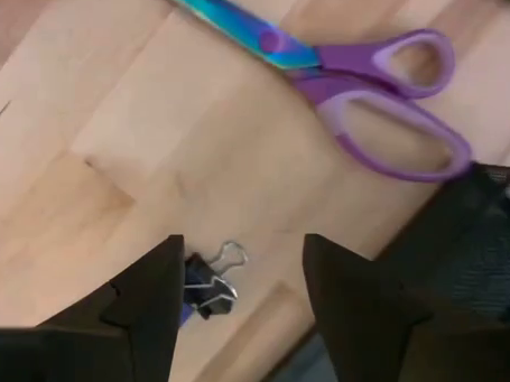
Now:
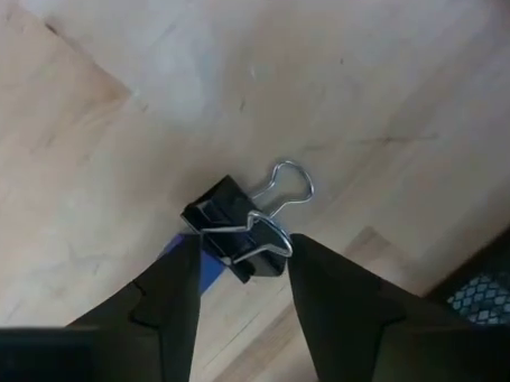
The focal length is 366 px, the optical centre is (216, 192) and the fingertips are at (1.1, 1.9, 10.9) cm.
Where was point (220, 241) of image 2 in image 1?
[191, 293]
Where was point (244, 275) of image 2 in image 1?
[206, 314]
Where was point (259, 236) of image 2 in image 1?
[216, 289]
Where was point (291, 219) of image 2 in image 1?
[234, 278]
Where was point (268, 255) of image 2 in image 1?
[222, 301]
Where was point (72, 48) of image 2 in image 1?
[100, 175]
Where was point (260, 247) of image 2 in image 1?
[217, 296]
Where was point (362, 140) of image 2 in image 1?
[274, 230]
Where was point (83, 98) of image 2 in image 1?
[105, 204]
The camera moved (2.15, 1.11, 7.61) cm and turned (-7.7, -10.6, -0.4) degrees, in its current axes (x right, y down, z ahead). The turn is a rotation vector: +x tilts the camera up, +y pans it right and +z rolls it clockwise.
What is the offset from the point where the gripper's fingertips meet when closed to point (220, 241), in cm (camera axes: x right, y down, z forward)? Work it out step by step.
In image 1: (191, 293)
Lens distortion: small
Without the rotation = (191, 293) rotated by (7.7, 10.6, 0.4) degrees = (258, 242)
Shift in x = 258 − 220 = 38 px
Pixels from centre = 258 − 216 = 42 px
Depth = (focal length × move right − pixels from centre × move ahead) / shift = (366 × 2.15 − 42 × 7.61) / 38 = (786.9 − 319.62) / 38 = 467.28 / 38 = 12.3 cm
Right of the camera = (x − centre x) × depth / focal length = (220 − 216) × 12.3 / 366 = 0.1 cm
Down from the camera = (y − centre y) × depth / focal length = (241 − 192) × 12.3 / 366 = 1.6 cm
From the fingertips = (right, down, depth) − fingertips = (0.1, 1.6, 12.3) − (1.1, 1.9, 10.9) = (-1.0, -0.3, 1.4) cm
Is that point where the fingertips would close? maybe
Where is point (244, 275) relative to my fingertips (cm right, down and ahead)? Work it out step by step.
In image 1: (206, 314)
Lens distortion: small
Without the rotation = (206, 314) rotated by (7.7, 10.6, 0.4) degrees = (273, 263)
Shift in x = 273 − 244 = 29 px
Pixels from centre = 273 − 216 = 57 px
Depth = (focal length × move right − pixels from centre × move ahead) / shift = (366 × 2.15 − 57 × 7.61) / 29 = (786.9 − 433.77) / 29 = 353.13 / 29 = 12.2 cm
Right of the camera = (x − centre x) × depth / focal length = (244 − 216) × 12.2 / 366 = 0.9 cm
Down from the camera = (y − centre y) × depth / focal length = (275 − 192) × 12.2 / 366 = 2.8 cm
From the fingertips = (right, down, depth) − fingertips = (0.9, 2.8, 12.2) − (1.1, 1.9, 10.9) = (-0.2, 0.9, 1.3) cm
Is that point where the fingertips would close? maybe
